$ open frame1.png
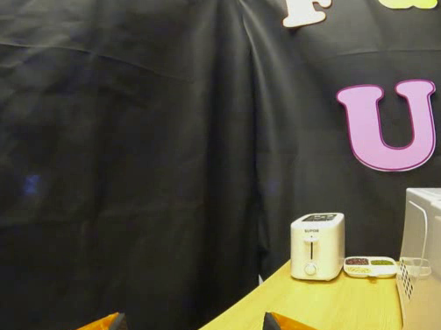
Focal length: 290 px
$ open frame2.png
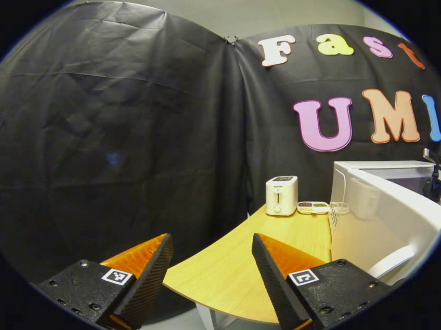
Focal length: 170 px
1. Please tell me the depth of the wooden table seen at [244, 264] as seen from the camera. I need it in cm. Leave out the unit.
31.0
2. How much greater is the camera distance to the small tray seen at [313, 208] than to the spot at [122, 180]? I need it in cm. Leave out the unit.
25.3
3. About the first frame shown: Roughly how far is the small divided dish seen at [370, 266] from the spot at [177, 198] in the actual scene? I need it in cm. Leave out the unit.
55.8
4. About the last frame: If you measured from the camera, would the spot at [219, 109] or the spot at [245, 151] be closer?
spot at [219, 109]
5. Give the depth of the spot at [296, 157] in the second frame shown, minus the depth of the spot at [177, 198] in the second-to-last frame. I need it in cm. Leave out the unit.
19.7
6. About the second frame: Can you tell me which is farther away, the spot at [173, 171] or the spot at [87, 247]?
spot at [173, 171]
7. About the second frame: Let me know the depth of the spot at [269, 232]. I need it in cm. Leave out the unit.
48.7
